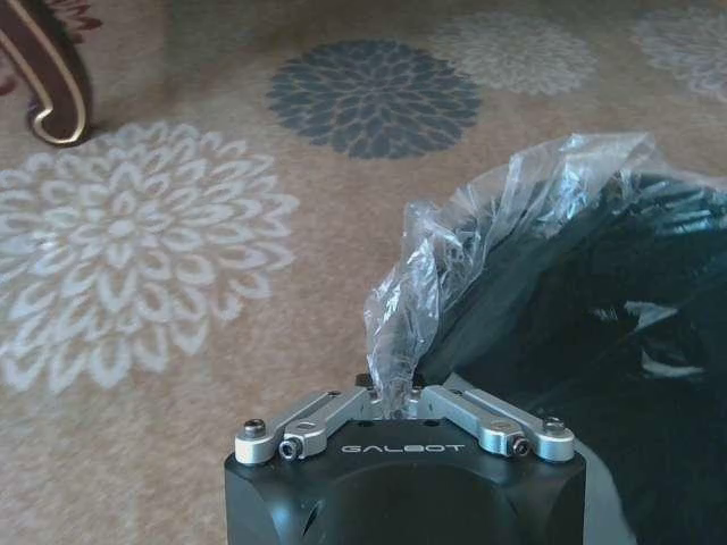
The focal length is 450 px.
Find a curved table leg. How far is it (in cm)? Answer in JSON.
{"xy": [34, 40], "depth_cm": 54.7}
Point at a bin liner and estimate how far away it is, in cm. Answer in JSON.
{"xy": [569, 290], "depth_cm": 21.1}
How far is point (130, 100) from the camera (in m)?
0.73
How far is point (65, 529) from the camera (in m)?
0.37
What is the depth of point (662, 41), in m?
0.96
